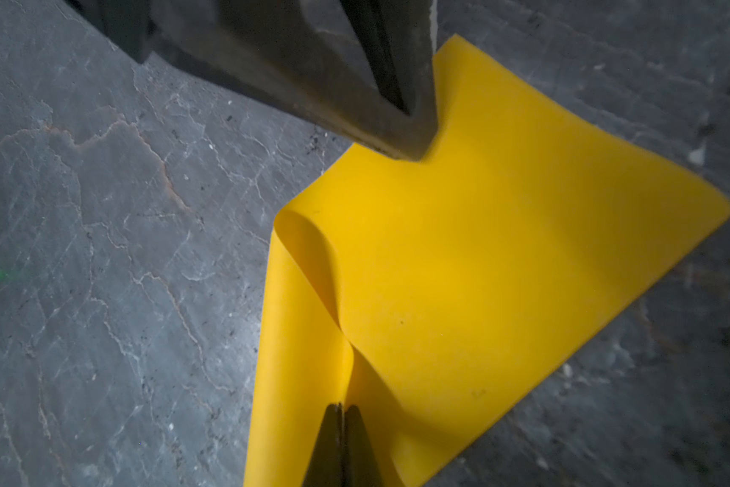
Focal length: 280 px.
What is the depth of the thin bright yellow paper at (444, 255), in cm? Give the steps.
True size ≈ 15.0 cm
Opposite edges: (251, 427), (591, 126)
Size in pixels = √((591 - 251)² + (427 - 126)²) = 454 px
Distance from the camera = focal length · true size / size in pixels = 280 · 15.0 / 454 = 9.3 cm
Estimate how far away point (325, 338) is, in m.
0.103
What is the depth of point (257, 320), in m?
0.115
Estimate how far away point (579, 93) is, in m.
0.093
